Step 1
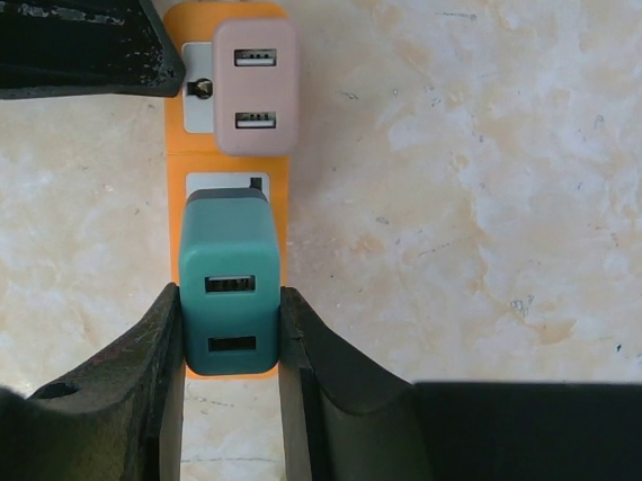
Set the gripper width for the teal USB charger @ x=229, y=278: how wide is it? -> 2.4 cm.
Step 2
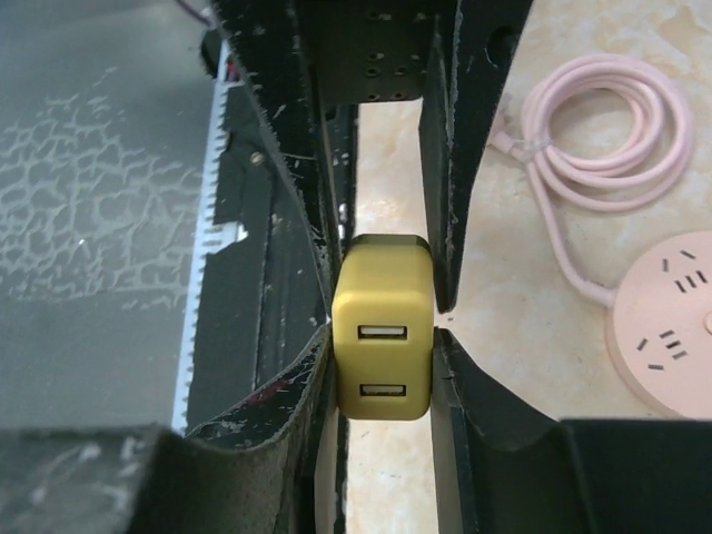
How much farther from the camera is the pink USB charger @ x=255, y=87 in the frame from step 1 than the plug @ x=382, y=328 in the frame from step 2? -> 2.2 cm.
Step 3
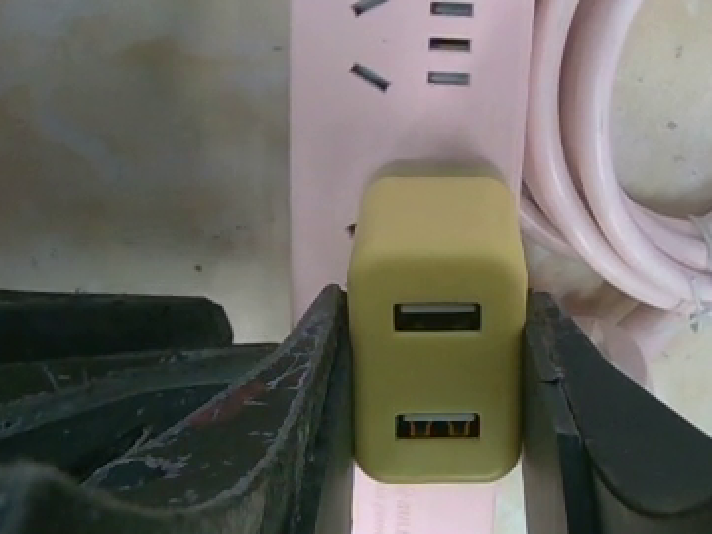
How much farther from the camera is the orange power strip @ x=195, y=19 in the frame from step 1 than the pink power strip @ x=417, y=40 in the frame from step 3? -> 2.4 cm.
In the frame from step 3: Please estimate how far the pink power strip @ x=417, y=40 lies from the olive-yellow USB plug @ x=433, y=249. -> 4.7 cm.
